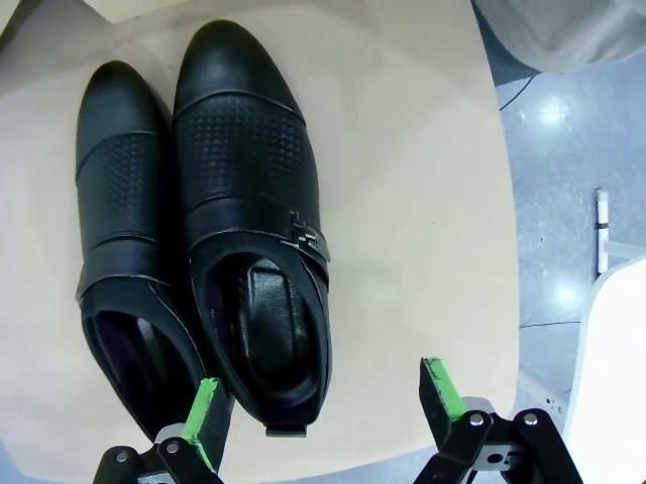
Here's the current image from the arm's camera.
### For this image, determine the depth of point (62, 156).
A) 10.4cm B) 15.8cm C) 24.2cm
C

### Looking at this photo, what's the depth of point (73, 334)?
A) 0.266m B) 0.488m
A

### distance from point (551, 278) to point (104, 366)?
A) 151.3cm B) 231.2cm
A

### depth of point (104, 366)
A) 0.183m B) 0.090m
A

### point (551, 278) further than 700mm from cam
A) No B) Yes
B

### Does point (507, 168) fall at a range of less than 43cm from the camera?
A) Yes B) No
A

